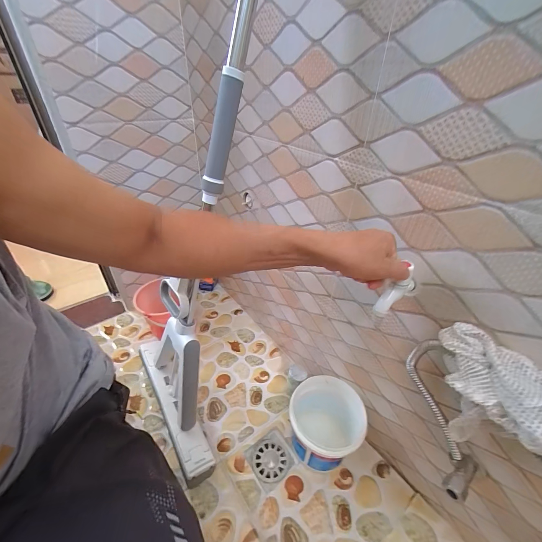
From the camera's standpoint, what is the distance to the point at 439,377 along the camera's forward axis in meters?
0.432

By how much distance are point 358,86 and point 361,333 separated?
42.5 cm

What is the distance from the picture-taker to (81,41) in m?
0.585

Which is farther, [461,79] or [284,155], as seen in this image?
[284,155]

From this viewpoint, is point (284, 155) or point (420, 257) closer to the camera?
point (420, 257)

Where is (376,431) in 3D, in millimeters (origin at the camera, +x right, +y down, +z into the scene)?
(238, 363, 598)

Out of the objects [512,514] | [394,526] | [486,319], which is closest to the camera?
[486,319]

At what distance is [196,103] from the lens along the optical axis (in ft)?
2.445

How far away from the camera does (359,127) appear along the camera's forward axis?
394 mm

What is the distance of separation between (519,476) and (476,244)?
350mm

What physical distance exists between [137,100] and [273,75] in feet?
1.341

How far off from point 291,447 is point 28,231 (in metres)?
0.660

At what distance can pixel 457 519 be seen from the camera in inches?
19.86

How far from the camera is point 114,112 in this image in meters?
0.670

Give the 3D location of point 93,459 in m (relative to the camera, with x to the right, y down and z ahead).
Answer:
(-0.206, 0.218, 0.306)

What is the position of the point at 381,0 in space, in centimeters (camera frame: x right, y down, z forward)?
(13.1, -32.3, 31.6)

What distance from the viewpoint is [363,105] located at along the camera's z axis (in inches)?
14.68

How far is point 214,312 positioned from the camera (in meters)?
0.955

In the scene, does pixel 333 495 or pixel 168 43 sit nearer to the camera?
pixel 333 495

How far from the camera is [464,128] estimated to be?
29.6 cm

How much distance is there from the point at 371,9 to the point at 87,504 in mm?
663

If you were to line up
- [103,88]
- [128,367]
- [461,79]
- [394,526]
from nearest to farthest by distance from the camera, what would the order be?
[461,79] < [394,526] < [103,88] < [128,367]

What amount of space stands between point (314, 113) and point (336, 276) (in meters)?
0.295
